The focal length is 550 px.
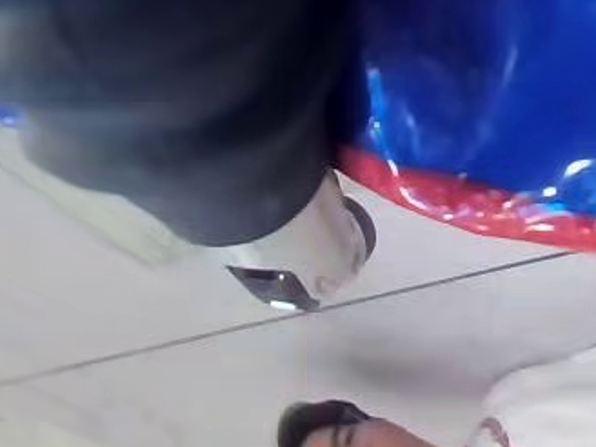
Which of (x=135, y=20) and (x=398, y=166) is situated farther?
(x=398, y=166)

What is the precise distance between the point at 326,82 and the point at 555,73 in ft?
0.102

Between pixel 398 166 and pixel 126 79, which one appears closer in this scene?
pixel 126 79

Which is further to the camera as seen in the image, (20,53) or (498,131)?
(498,131)

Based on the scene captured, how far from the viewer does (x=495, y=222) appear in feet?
0.285

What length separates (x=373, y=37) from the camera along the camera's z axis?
0.080 metres

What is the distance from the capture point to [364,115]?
88mm

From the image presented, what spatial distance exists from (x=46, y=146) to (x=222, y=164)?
0.021 m

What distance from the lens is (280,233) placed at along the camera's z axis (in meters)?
0.092

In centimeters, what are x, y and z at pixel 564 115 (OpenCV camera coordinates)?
(3.7, -1.5, 7.4)

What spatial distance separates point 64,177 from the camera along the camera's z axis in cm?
7.3

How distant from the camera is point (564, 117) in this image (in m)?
0.074

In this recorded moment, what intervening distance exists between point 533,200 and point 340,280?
4.0cm

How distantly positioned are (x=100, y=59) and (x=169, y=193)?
0.022 m

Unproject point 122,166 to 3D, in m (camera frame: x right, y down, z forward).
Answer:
(-0.022, -0.007, 0.070)

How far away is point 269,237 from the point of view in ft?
0.301

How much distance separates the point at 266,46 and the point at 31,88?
0.086 ft

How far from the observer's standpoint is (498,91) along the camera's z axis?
0.252ft

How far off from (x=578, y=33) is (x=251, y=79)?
0.136 ft

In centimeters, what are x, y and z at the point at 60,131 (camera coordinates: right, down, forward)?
(-2.8, -1.1, 6.5)

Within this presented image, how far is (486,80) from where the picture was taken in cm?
7.7
